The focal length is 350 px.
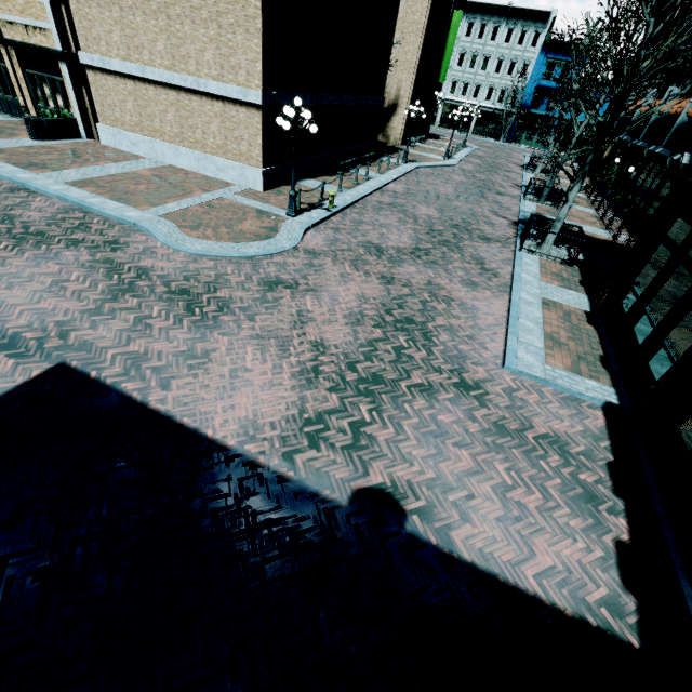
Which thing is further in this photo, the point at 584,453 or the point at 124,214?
the point at 124,214

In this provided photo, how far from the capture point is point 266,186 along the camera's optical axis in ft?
49.4

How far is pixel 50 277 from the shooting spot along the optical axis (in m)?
8.05

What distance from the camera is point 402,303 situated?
9539 mm

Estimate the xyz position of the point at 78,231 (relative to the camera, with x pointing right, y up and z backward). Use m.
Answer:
(-7.70, 3.28, -9.96)

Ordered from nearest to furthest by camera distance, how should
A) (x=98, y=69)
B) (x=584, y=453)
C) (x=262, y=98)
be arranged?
(x=584, y=453) → (x=262, y=98) → (x=98, y=69)

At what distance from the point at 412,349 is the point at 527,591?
15.6ft

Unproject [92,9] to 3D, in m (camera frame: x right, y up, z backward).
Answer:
(-10.11, 13.43, -13.80)

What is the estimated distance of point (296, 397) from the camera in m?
6.31

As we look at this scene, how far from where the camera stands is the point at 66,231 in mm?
9859

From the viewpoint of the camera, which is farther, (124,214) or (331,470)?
(124,214)

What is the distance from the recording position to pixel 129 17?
43.9 feet

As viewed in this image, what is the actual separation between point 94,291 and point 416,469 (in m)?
7.94

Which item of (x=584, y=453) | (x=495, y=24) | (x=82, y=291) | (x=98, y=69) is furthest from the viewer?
(x=495, y=24)

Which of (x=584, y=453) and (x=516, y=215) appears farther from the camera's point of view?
(x=516, y=215)

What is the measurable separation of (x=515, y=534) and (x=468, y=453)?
1.34m

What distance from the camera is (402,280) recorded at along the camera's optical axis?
10.6 m

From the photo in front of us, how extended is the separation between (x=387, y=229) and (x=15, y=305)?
11543mm

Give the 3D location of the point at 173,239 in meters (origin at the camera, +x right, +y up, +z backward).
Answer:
(-5.17, 3.19, -10.37)

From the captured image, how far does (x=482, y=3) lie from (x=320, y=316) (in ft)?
183

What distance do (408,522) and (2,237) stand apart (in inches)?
474

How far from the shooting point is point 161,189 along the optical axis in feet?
43.8

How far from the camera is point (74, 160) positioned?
14.5 m
